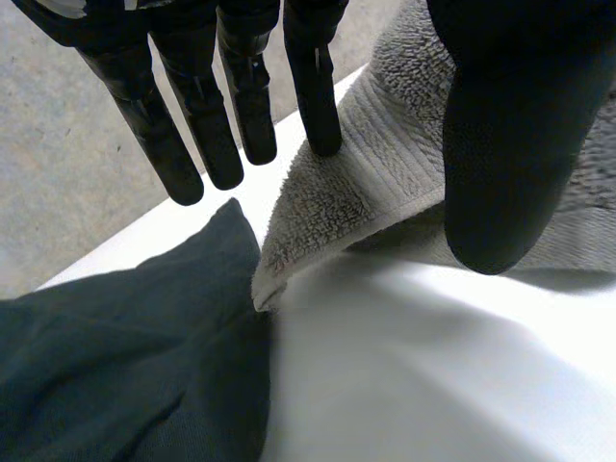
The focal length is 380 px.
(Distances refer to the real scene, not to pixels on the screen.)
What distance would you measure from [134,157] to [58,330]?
455 millimetres

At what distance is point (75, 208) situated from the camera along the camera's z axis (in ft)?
1.787

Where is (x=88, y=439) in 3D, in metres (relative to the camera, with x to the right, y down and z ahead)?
(-0.069, 0.064, 0.116)

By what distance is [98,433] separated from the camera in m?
0.119

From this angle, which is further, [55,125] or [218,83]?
[218,83]

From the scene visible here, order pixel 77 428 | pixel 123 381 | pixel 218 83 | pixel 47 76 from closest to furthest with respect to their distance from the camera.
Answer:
pixel 77 428 < pixel 123 381 < pixel 47 76 < pixel 218 83

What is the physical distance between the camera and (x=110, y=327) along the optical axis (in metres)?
0.180

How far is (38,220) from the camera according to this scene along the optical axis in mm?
526

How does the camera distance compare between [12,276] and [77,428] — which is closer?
[77,428]

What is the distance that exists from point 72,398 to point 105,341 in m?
0.033

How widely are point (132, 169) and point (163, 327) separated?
0.444 m

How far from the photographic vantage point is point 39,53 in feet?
1.610

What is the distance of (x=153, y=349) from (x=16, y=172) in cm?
47.8

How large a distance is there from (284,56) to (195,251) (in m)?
0.478

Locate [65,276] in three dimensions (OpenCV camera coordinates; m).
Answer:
(-0.337, 0.059, 0.519)

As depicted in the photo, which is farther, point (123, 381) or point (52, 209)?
point (52, 209)

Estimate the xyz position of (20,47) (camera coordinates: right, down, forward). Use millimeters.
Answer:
(-369, -239, 481)

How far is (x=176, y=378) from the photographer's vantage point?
152mm

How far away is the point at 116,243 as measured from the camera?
1.744 ft

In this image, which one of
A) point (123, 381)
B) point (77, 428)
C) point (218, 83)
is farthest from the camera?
point (218, 83)

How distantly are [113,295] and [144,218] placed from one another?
0.360 metres

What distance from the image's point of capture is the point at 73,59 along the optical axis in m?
0.509

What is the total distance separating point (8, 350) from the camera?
6.38 inches
